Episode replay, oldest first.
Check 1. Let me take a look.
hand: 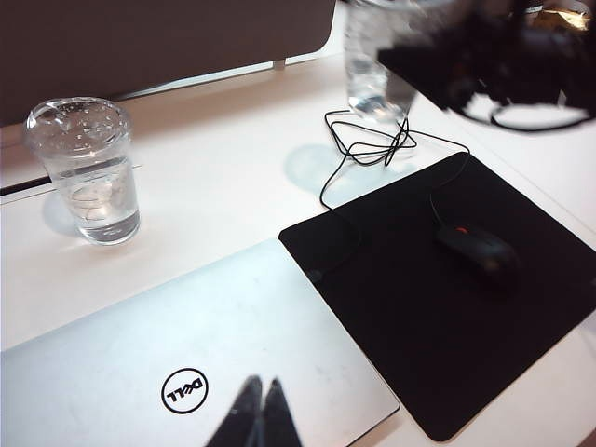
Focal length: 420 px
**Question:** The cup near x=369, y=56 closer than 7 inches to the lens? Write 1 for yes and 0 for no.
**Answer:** 0

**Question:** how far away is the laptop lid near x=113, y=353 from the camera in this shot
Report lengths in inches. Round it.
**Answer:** 16 inches

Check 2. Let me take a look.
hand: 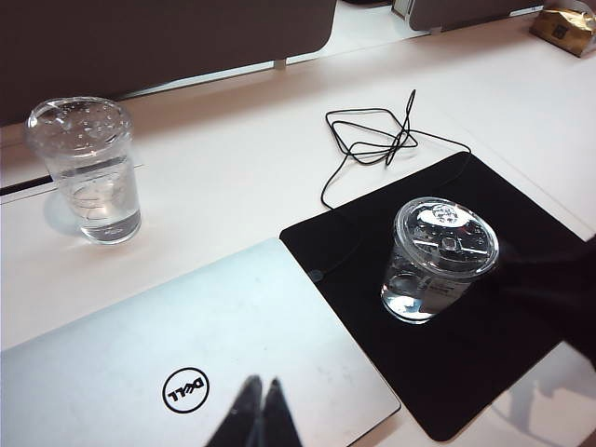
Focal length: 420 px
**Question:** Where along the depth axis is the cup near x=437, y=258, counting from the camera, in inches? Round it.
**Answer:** 15 inches

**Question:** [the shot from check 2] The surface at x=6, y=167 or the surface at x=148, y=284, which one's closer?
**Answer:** the surface at x=148, y=284

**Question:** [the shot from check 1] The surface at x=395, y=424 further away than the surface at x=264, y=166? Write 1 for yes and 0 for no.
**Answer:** 0

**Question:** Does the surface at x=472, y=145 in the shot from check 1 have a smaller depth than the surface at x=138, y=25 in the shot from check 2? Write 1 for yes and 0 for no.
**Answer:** 0

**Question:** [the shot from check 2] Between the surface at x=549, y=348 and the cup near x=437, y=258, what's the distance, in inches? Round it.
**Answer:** 8 inches

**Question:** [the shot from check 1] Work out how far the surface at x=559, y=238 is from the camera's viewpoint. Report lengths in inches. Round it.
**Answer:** 23 inches

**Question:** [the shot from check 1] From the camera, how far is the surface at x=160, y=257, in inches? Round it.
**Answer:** 19 inches

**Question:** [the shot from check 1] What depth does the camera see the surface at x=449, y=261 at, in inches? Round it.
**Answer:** 21 inches

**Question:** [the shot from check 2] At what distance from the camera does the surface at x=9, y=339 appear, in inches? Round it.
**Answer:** 16 inches

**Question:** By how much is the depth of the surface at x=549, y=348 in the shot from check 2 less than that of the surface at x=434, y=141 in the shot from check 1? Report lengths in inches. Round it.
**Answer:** 9 inches

